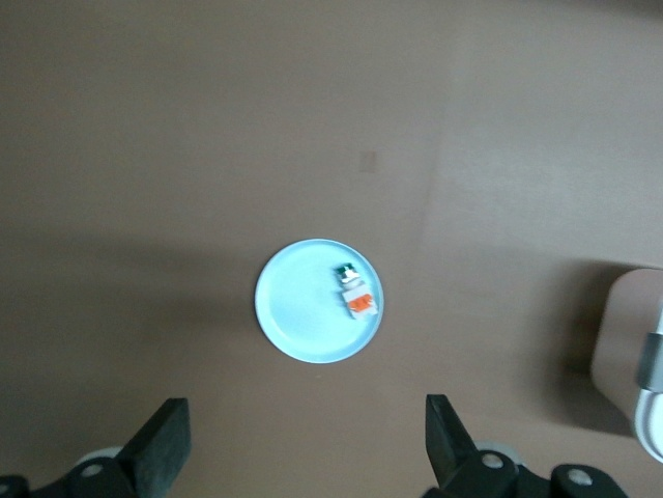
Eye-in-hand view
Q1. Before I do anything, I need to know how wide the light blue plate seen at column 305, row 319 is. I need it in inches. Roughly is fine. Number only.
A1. 7

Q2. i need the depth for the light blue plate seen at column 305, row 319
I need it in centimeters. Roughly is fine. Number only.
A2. 60

